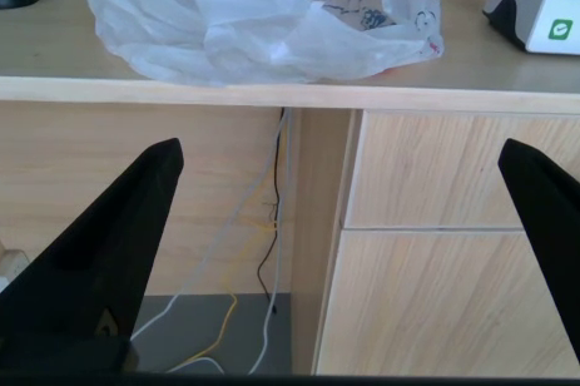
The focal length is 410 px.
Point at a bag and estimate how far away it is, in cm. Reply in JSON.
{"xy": [207, 49], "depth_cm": 20.2}
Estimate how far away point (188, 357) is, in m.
1.041
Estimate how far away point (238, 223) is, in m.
0.999
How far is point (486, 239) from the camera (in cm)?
38.2
